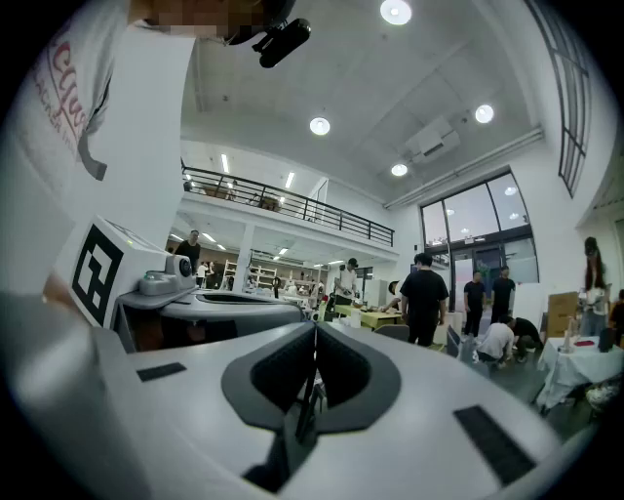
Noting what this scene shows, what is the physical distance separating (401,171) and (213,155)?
6720mm

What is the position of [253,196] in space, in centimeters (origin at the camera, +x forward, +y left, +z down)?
(415.9, 187.6, -164.4)

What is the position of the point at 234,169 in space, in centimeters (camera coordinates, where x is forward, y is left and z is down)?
(505.5, 325.5, -326.5)

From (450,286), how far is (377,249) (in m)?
2.642

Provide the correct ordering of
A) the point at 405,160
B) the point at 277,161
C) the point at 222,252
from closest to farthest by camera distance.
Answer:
the point at 405,160 → the point at 277,161 → the point at 222,252

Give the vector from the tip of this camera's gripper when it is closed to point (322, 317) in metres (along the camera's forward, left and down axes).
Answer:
(1.192, -0.069, 0.571)

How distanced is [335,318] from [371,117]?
4.840 m

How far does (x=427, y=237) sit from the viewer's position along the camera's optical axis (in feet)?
14.713

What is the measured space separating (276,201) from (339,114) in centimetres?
314.6

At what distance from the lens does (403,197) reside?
16.203ft

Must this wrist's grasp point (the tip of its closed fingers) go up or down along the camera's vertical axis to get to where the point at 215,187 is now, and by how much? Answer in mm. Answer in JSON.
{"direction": "up", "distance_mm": 1927}

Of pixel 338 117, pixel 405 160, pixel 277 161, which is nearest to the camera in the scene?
pixel 338 117

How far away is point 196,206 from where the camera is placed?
3.164m

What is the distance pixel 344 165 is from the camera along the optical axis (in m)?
4.719

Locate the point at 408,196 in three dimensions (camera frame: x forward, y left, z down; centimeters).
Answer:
(482.2, -346.6, -202.0)

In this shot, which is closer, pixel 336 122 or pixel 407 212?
pixel 336 122

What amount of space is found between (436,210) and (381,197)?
6.981 ft

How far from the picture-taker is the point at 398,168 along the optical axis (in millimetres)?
3898

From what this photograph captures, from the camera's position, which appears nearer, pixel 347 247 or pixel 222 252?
pixel 347 247

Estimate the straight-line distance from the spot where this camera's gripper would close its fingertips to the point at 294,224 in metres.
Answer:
3.883

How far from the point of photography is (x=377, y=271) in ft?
20.148

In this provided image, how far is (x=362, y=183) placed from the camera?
16.770 ft

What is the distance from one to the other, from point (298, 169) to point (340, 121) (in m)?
2.192

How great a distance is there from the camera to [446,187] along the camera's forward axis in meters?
3.661

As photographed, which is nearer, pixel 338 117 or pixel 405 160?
pixel 338 117

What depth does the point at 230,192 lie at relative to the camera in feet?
12.910

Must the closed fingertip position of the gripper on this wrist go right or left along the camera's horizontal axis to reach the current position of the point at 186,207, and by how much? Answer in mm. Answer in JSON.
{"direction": "left", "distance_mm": 3389}
